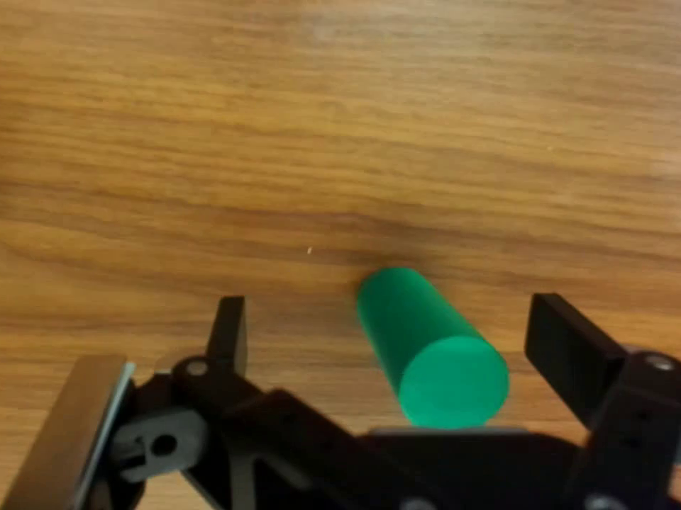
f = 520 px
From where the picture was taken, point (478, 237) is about 7.3 inches away.
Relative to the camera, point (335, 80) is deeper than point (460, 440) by 2.6 inches.
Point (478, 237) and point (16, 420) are 7.1 inches apart.
